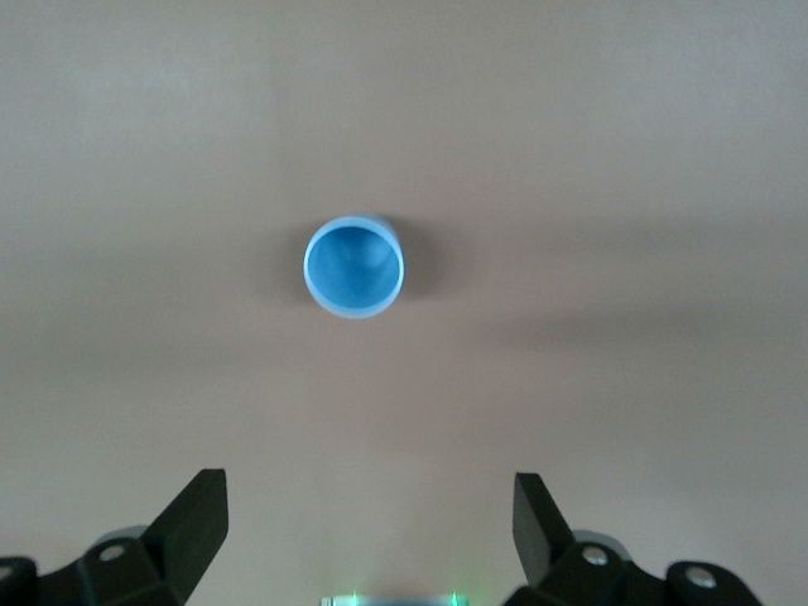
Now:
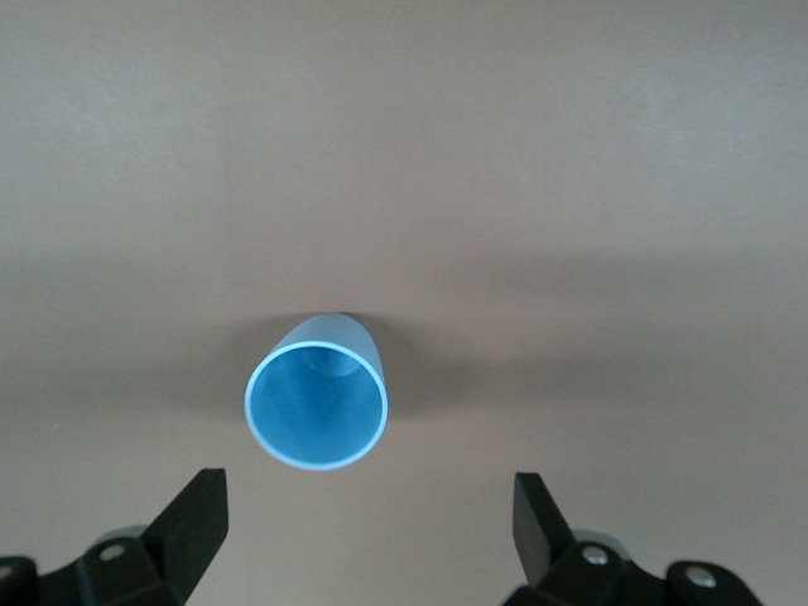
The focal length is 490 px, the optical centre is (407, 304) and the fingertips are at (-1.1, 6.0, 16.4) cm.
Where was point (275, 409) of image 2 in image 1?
[325, 276]
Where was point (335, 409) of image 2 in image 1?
[367, 285]
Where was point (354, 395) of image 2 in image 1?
[380, 276]
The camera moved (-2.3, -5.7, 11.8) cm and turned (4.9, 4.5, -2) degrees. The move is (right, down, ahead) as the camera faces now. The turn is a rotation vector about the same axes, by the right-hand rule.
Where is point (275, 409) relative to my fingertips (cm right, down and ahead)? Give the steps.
In image 1: (325, 276)
Lens distortion: small
Without the rotation = (325, 276) rotated by (-4.9, -4.5, 2) degrees = (285, 314)
Shift in y = 314 − 409 = -95 px
Pixels from centre = 314 − 304 = 10 px
Depth = (focal length × move down − pixels from centre × move ahead) ÷ shift = (490 × (-5.7) − 10 × 11.8) ÷ (-95) = (-2793 − 118) ÷ (-95) = -2911 ÷ (-95) = 30.6 cm
Right of the camera = (x − centre x) × depth ÷ focal length = (275 − 407) × 30.6 ÷ 490 = -8.2 cm
Down from the camera = (y − centre y) × depth ÷ focal length = (409 − 304) × 30.6 ÷ 490 = 6.6 cm
From the fingertips = (right, down, depth) − fingertips = (-8.2, 6.6, 30.6) − (-1.1, 6.0, 16.4) = (-7.1, 0.6, 14.2) cm
Between the fingers? no
